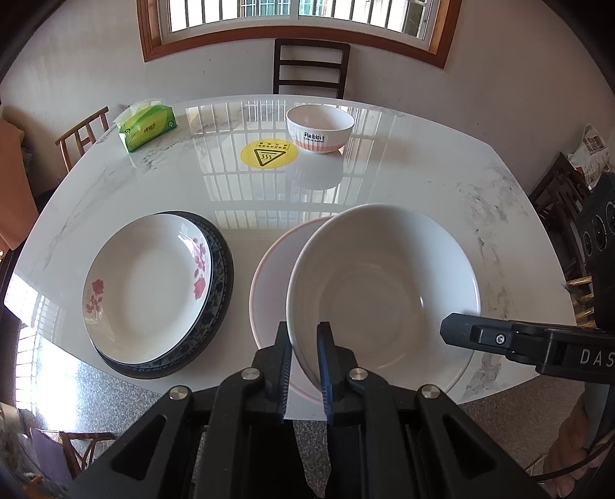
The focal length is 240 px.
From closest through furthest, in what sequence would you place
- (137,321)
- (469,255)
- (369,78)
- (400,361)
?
(400,361) → (137,321) → (469,255) → (369,78)

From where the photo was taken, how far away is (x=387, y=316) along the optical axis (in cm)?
14.9

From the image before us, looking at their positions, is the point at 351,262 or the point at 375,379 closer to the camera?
the point at 375,379

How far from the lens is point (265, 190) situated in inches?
12.24

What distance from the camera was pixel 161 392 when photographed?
175 millimetres

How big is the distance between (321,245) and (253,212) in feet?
0.615

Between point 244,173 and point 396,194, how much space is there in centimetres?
23.2

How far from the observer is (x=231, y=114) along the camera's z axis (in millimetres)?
443

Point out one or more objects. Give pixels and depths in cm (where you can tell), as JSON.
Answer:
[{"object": "Rabbit bowl", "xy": [320, 129]}, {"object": "floral plate", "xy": [150, 288], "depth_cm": 21.6}, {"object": "white bowl", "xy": [384, 292], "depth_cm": 15.1}, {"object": "dark plate", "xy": [225, 276], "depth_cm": 20.9}, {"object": "desk", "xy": [404, 184], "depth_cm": 34.3}]

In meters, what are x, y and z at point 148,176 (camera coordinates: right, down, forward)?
(-0.271, -0.155, 0.326)

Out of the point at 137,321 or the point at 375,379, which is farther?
the point at 137,321

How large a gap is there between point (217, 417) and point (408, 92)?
4.449ft

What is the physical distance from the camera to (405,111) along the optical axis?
97.9 centimetres

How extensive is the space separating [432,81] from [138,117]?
1264 mm

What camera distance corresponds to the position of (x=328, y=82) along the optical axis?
87.1 cm

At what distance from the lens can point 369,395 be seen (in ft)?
0.207

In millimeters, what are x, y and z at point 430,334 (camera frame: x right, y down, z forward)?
(85, 46, 136)

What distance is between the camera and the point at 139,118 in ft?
1.127
